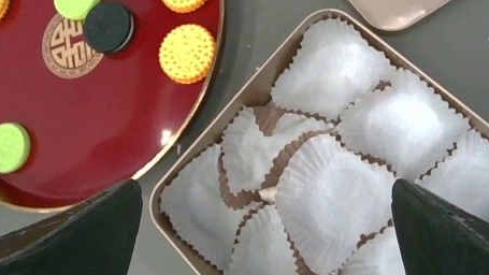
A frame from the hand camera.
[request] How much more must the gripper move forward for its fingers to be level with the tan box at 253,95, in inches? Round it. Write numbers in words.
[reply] Five inches.
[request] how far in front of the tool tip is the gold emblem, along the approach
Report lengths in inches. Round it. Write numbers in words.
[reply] Eight inches.
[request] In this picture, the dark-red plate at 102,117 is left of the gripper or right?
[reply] Left.
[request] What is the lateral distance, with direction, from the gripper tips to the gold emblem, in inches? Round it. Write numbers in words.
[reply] Seven inches to the left.
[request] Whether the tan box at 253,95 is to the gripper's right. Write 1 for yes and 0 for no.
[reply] 0
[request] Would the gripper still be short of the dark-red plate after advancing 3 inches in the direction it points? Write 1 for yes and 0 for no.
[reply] 1
